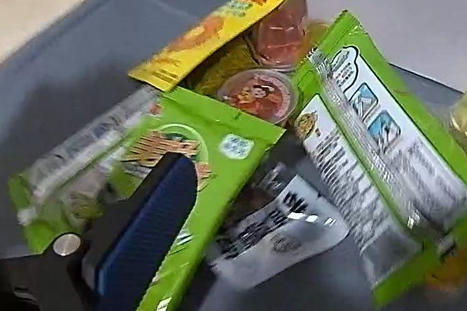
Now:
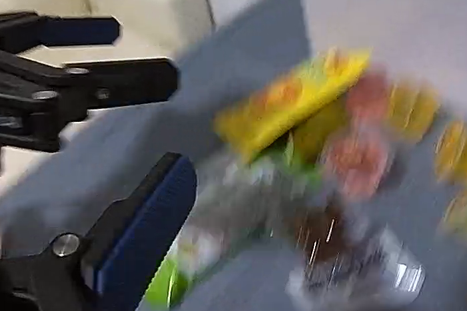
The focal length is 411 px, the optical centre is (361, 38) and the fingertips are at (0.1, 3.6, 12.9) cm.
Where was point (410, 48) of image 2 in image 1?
out of view
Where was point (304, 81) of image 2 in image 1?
[225, 17]
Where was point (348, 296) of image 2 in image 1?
[261, 251]
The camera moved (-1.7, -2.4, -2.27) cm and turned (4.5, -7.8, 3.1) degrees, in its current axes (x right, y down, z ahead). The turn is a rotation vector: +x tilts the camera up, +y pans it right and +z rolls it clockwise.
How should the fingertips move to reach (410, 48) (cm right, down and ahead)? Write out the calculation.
In image 1: out of view, so can't triangulate
Depth by eye ≈ 32.1 cm
Right of the camera = (x - centre x) · depth / focal length = (410 - 361) · 32.1 / 411 = 3.8 cm
Down from the camera = (y - centre y) · depth / focal length = (48 - 38) · 32.1 / 411 = 0.8 cm
From the fingertips = (right, down, depth) - fingertips = (3.8, 0.8, 32.1) - (0.1, 3.6, 12.9) = (3.7, -2.8, 19.2) cm
Between the fingers? no
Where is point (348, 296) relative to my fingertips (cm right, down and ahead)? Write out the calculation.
In image 1: (261, 251)
Lens distortion: too large to triangulate
Depth by eye ≈ 20.5 cm
Right of the camera ≈ -0.7 cm
Down from the camera ≈ 15.0 cm
From the fingertips = (right, down, depth) - fingertips = (-0.7, 15.0, 20.5) - (0.1, 3.6, 12.9) = (-0.8, 11.4, 7.6) cm
Between the fingers? no
